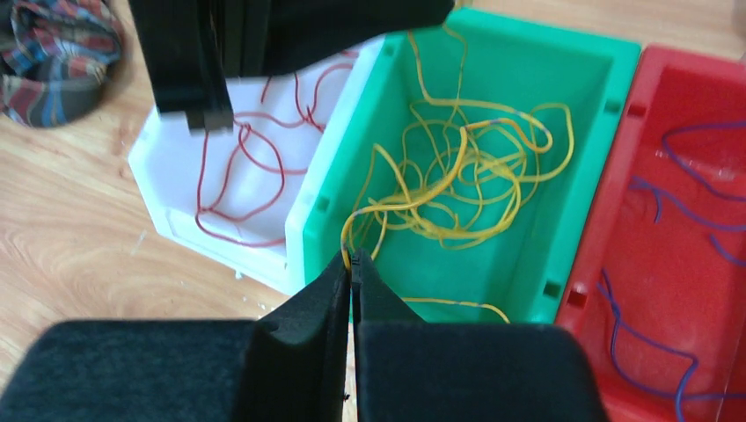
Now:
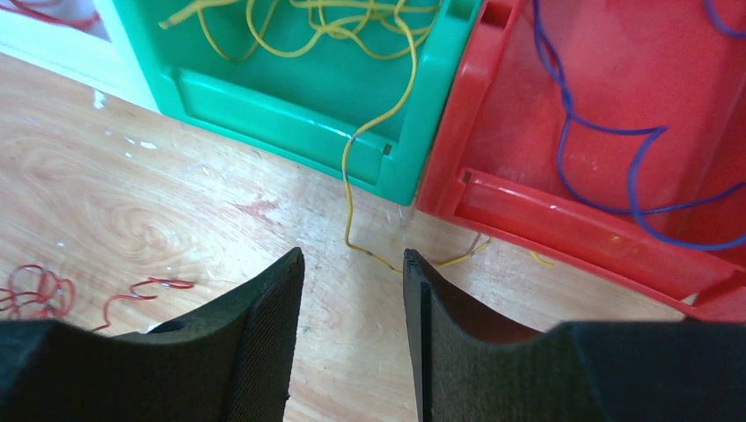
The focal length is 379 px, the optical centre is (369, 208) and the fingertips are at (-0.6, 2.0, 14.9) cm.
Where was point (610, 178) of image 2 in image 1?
[653, 369]
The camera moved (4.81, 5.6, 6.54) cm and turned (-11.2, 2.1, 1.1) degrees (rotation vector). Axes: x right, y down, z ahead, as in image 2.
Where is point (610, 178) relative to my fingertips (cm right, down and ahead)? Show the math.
Same point in image 1: (653, 369)
Lens distortion: small
Without the rotation = (653, 369) rotated by (11.2, -2.1, -1.1) degrees = (619, 280)
Shift in y = 280 - 178 = 102 px
Pixels from centre = 280 - 208 = 72 px
Depth = (focal length * move down - pixels from centre * move ahead) / shift = (379 * 5.6 - 72 * 6.54) / 102 = (2122.4 - 470.88) / 102 = 1651.52 / 102 = 16.2 cm
Right of the camera = (x - centre x) * depth / focal length = (610 - 369) * 16.2 / 379 = 10.3 cm
Down from the camera = (y - centre y) * depth / focal length = (178 - 208) * 16.2 / 379 = -1.3 cm
Offset = (right, down, depth) - fingertips = (10.3, -1.3, 16.2) - (-0.6, 2.0, 14.9) = (10.9, -3.3, 1.3) cm
Between the fingers? no
